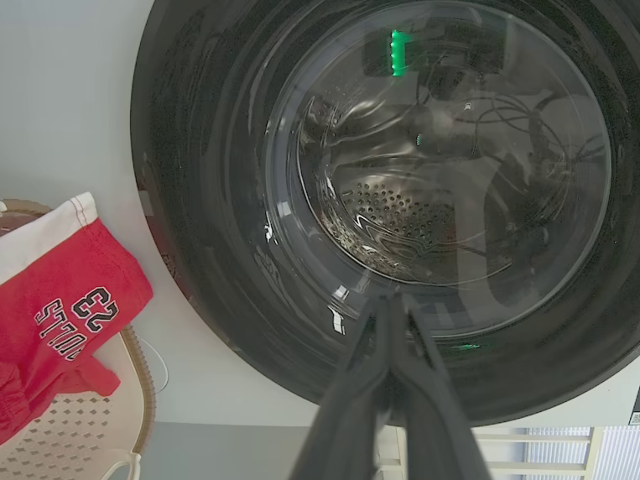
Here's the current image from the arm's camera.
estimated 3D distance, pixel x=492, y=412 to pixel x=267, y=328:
22.7cm.
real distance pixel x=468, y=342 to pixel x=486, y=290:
5.2cm.
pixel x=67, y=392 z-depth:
45.6cm.
